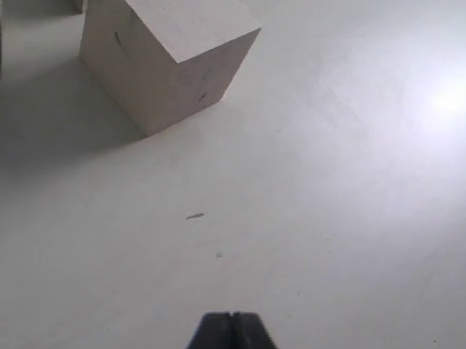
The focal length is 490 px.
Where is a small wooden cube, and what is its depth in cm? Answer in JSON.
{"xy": [166, 57], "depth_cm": 29.3}
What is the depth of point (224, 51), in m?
0.324
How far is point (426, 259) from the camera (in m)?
0.408
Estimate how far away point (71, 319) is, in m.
0.282
